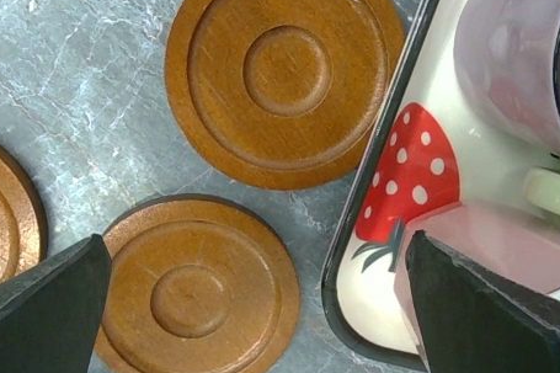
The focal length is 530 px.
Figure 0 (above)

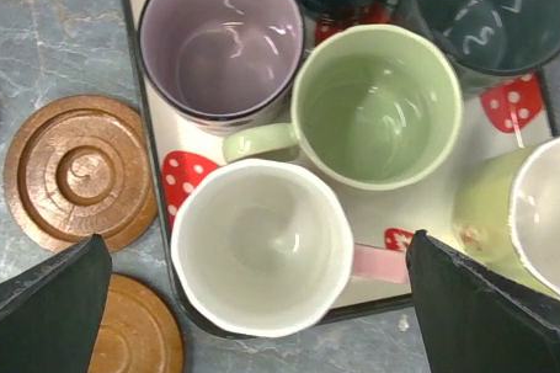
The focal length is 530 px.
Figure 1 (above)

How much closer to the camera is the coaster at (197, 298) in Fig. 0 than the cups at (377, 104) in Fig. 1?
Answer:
0.093 meters.
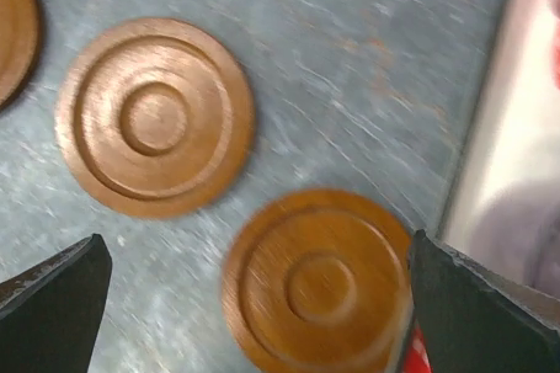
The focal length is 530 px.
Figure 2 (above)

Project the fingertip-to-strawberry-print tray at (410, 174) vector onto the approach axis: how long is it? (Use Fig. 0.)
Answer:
Roughly 0.091 meters.
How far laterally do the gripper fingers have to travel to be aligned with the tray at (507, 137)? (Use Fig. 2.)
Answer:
0.133 meters right.
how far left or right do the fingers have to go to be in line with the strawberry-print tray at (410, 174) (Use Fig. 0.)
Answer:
0.075 meters right.
